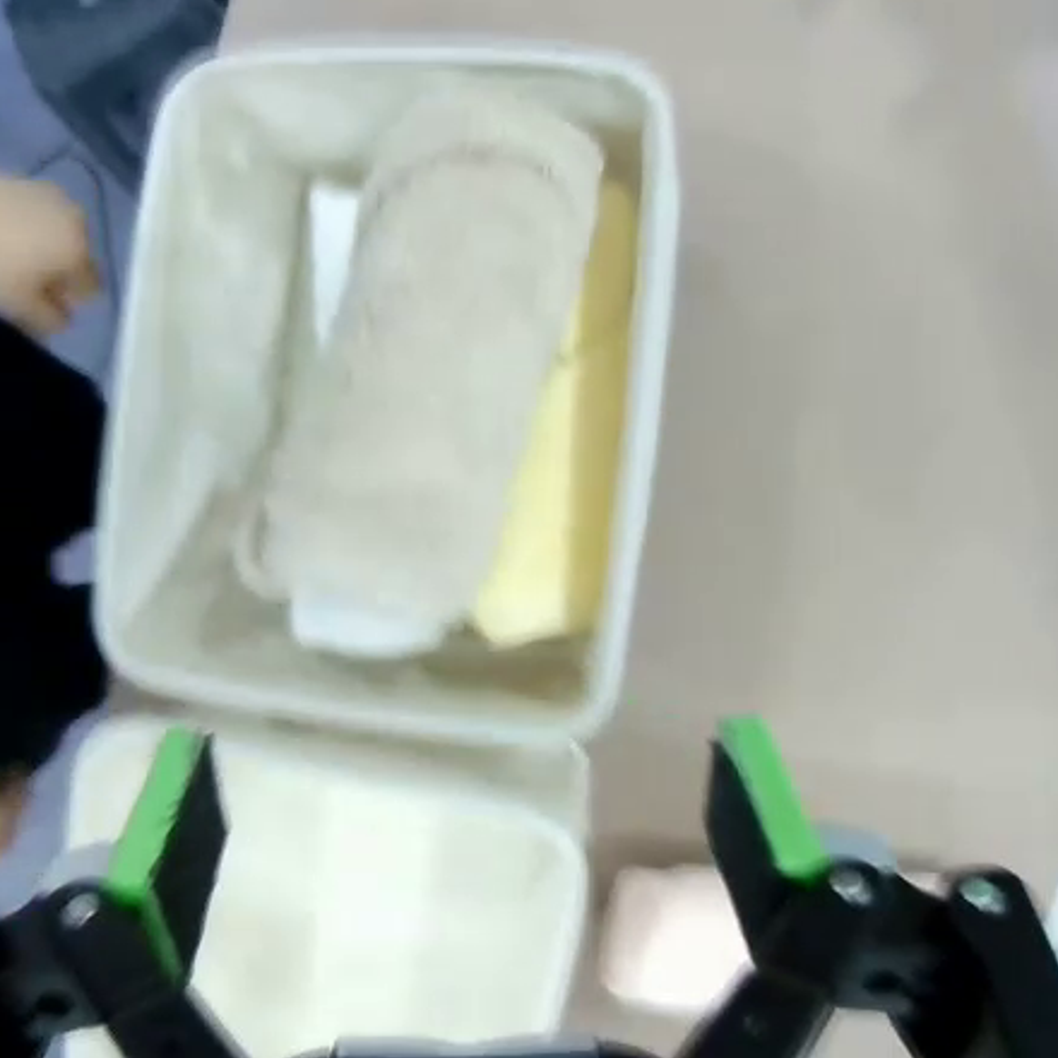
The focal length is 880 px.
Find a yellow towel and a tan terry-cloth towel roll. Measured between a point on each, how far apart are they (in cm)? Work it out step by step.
Yellow towel: pixel (542, 590), depth ≈ 36.4 cm
Tan terry-cloth towel roll: pixel (402, 434), depth ≈ 29.9 cm
Difference in the image plane ≈ 8.1 cm
Depth difference = 36.4 - 29.9 = 6.5 cm
Straight-line distance = √(difference in the image plane² + depth difference²) = √(8.1² + 6.5²) = 10.4 cm
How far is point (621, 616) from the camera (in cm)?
32.7
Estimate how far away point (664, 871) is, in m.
0.433
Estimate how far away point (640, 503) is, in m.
0.328
